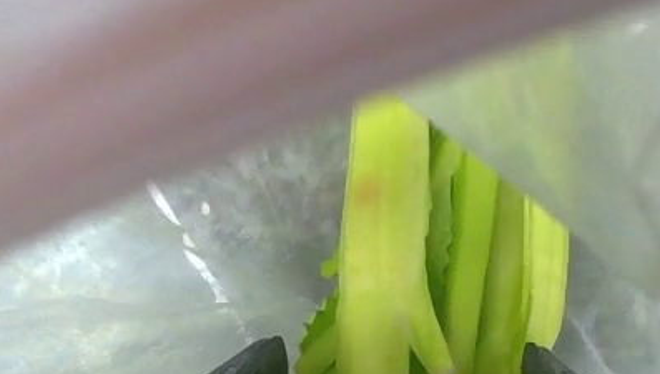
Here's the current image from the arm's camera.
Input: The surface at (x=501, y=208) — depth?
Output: approx. 0.160 metres
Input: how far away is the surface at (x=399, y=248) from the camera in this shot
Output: approx. 0.145 metres
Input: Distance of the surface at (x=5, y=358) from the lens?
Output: approx. 0.184 metres
